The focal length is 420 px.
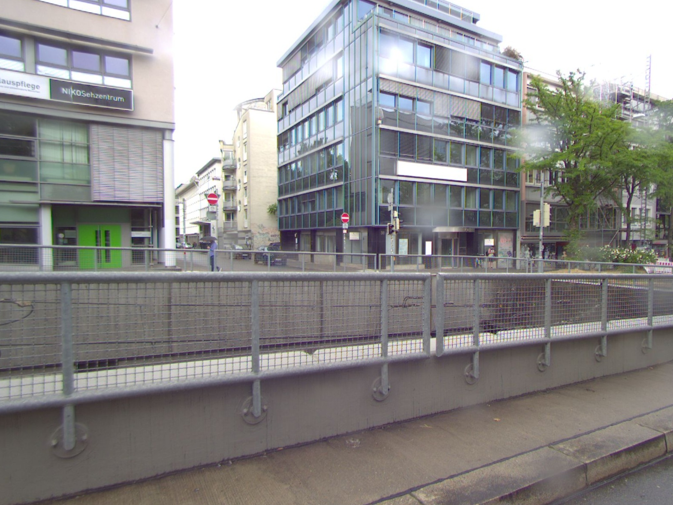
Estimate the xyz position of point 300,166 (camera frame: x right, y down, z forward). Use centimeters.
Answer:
(-316, -728, 3740)

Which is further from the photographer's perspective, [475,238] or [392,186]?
[475,238]

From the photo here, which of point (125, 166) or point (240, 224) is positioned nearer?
point (125, 166)

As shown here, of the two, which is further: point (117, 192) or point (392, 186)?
point (392, 186)

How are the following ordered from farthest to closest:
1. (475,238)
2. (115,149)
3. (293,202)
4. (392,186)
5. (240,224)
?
1. (240,224)
2. (293,202)
3. (475,238)
4. (392,186)
5. (115,149)

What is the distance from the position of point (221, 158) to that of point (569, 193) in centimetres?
4496

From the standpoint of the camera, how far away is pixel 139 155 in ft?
67.8

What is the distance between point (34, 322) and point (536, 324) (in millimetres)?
9415

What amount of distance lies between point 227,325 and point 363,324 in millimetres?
4101

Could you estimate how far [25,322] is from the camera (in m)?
8.77

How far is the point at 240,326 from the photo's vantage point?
10.8 metres

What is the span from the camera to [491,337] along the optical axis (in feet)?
51.4

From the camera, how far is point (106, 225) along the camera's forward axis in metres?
21.4

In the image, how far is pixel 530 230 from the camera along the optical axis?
116 ft

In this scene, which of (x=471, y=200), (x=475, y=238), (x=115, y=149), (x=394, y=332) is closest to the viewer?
(x=394, y=332)

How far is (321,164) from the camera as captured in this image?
108 ft

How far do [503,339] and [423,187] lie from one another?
16270 mm

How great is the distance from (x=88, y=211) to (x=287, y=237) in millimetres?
23486

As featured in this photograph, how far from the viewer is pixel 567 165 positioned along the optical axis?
3045 centimetres

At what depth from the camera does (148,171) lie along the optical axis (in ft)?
68.5

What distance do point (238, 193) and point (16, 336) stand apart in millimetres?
50323

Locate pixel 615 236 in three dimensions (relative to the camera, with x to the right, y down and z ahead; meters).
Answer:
(25.55, -1.41, 37.81)

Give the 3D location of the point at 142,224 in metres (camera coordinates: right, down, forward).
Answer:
(-9.99, -1.38, 22.20)
